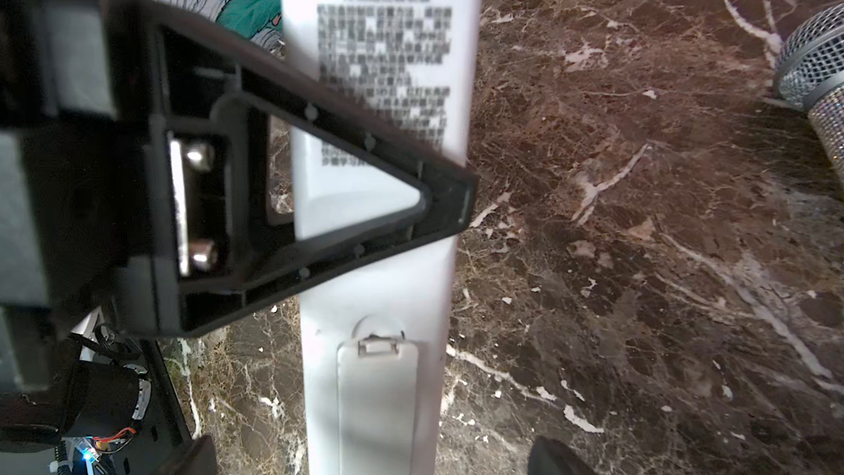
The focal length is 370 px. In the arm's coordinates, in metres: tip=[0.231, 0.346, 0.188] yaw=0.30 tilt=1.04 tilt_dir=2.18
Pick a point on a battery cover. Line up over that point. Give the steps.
Battery cover: pixel (379, 422)
Where the gripper would land: (419, 461)
Error right in the picture ≈ -0.006 m
Error up in the picture ≈ 0.010 m
Picture right, in the arm's axes = (cos(yaw), sin(yaw)) = (cos(0.30), sin(0.30)) = (0.955, 0.296)
Picture up, in the arm's axes = (-sin(yaw), cos(yaw)) = (-0.296, 0.955)
Move = error right · picture right + error up · picture up = -0.006 · (0.955, 0.296) + 0.010 · (-0.296, 0.955) = (-0.009, 0.008) m
Goal = tip + move = (0.231, 0.346) + (-0.009, 0.008) = (0.222, 0.354) m
Distance to move = √((-0.009)² + 0.008²) = 0.012 m
Already lined up (within 0.02 m)? 0.012 < 0.02, so yes
